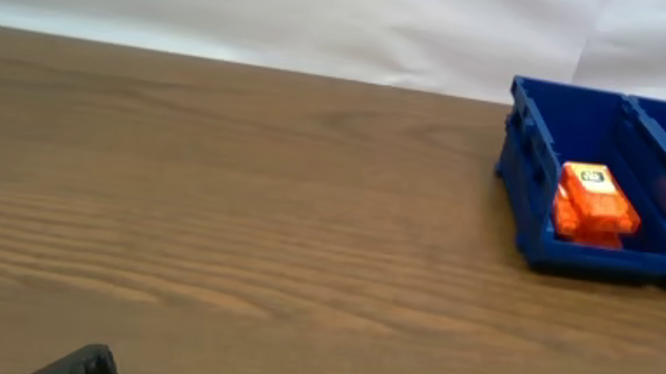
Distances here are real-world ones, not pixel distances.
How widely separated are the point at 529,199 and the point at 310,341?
187 mm

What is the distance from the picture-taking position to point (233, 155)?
46.6 centimetres

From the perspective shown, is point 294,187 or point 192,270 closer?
point 192,270

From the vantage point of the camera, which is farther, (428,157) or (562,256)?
(428,157)

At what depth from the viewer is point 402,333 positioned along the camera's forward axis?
325 millimetres

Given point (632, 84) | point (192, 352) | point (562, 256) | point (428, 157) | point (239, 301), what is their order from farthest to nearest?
point (632, 84) → point (428, 157) → point (562, 256) → point (239, 301) → point (192, 352)

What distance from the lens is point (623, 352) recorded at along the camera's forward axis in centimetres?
32.8

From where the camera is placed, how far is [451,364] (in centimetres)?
30.9

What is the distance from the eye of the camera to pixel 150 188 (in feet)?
1.369

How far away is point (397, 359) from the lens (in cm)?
31.0

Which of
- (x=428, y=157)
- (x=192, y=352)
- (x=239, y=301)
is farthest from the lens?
(x=428, y=157)

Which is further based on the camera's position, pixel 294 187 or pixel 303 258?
pixel 294 187

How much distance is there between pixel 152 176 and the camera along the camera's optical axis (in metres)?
0.430

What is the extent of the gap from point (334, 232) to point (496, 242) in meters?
0.119

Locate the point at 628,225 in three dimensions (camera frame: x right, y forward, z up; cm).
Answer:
(20.4, 37.2, -2.6)

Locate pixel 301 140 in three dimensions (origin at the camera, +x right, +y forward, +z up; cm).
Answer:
(-2.6, 50.0, 4.1)

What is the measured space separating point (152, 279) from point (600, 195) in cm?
30.4

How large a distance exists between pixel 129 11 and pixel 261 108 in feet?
0.656

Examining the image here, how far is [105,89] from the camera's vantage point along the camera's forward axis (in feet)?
1.768

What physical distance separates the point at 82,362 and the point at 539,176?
34.5 centimetres

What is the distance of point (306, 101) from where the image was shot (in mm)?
562

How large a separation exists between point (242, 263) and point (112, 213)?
3.95 inches

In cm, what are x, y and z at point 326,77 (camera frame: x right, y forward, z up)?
(-0.6, 61.7, 12.0)
